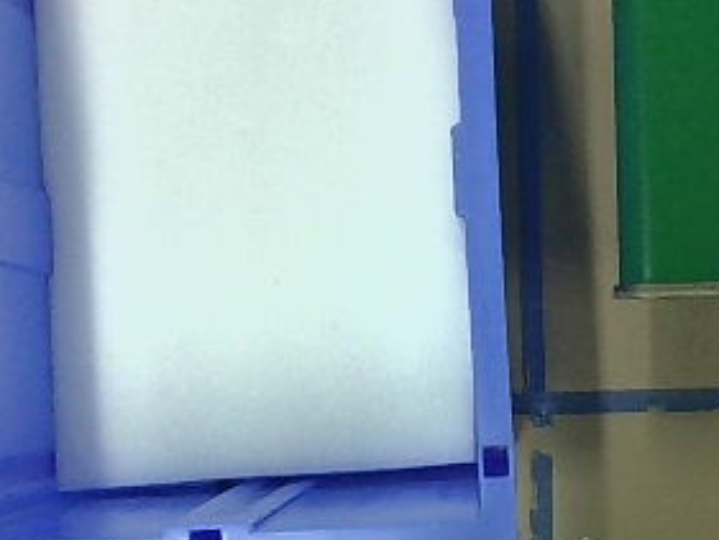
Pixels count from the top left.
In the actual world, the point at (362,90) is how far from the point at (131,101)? 94 millimeters
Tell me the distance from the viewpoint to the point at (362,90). 500 millimeters
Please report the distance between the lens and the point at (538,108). 525 millimeters
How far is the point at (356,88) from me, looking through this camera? 500 millimeters
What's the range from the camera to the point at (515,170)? 524 millimeters
